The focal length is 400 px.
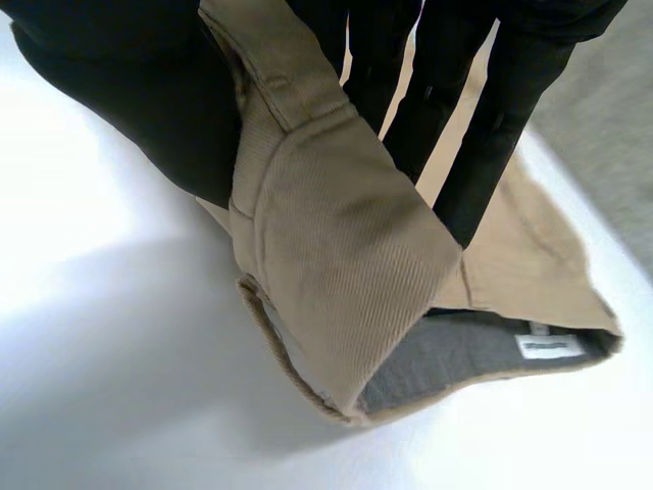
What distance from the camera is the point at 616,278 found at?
497 mm

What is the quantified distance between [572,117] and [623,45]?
101mm

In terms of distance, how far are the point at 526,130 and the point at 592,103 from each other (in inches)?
3.54

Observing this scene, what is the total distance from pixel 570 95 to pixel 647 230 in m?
0.216

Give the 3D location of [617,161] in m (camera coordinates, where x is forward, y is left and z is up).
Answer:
(0.551, -0.408, 0.111)

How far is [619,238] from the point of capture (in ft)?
1.837

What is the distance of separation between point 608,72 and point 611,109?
5.0 cm

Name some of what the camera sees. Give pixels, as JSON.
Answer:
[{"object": "small white label", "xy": [549, 347]}]

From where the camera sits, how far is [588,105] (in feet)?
1.855

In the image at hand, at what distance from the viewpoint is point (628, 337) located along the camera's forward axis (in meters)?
0.427

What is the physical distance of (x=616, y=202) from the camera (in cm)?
55.9

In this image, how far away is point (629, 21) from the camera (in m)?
0.520

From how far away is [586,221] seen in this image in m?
0.546

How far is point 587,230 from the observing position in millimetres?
533

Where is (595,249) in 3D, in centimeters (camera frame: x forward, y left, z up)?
(51.5, -35.2, -1.0)
